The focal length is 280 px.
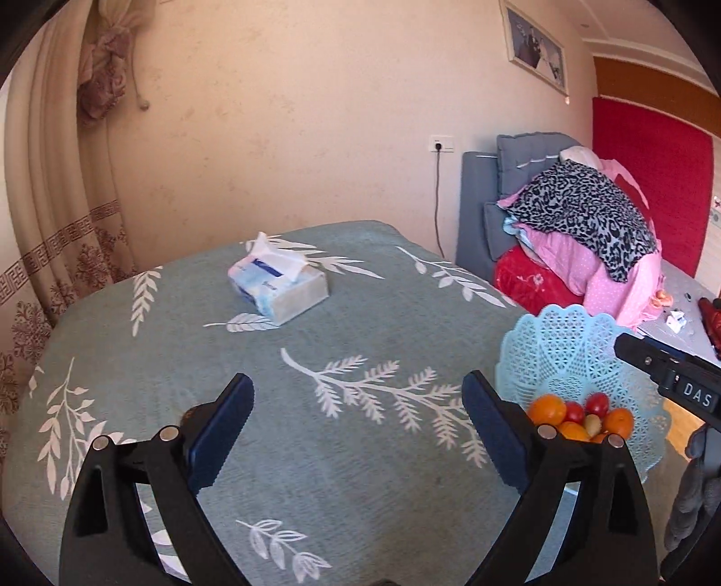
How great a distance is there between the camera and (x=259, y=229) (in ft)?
3.579

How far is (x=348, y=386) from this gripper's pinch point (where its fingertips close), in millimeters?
148

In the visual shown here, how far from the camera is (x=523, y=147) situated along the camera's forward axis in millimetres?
1230

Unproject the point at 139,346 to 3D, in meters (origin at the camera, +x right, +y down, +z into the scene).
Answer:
(-0.307, 0.069, 0.299)

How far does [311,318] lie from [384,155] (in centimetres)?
109.9

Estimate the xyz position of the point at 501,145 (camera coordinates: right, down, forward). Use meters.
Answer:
(0.790, -0.832, 1.210)

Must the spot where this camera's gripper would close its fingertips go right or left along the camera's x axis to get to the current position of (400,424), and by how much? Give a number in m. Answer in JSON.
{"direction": "right", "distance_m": 0.039}

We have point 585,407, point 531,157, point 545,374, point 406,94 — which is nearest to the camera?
point 585,407

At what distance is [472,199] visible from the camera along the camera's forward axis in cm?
143.1

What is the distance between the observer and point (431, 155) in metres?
1.293

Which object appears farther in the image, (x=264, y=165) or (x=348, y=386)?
(x=264, y=165)

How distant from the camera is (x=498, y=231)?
4.478 ft

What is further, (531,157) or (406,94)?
(531,157)

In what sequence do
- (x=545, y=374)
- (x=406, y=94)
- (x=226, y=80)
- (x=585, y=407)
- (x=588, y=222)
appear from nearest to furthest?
(x=585, y=407)
(x=545, y=374)
(x=226, y=80)
(x=588, y=222)
(x=406, y=94)

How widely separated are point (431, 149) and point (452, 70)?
524 mm

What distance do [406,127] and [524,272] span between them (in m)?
0.949

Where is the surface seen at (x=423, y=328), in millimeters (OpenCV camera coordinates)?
(81, 39, 336)

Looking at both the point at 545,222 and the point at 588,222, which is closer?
the point at 588,222

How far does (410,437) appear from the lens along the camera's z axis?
0.218 m

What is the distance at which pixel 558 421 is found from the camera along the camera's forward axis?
0.176 m

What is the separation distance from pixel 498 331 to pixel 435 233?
1330 mm

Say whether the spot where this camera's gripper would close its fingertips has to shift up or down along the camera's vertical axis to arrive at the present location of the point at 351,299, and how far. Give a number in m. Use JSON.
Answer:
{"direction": "up", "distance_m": 0.033}

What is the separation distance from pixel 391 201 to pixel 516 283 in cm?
78.1

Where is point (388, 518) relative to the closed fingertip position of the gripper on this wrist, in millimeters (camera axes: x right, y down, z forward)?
(23, 129, 27)

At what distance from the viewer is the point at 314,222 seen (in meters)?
1.193

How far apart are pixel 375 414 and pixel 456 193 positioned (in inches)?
60.55

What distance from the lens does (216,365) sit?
285 mm
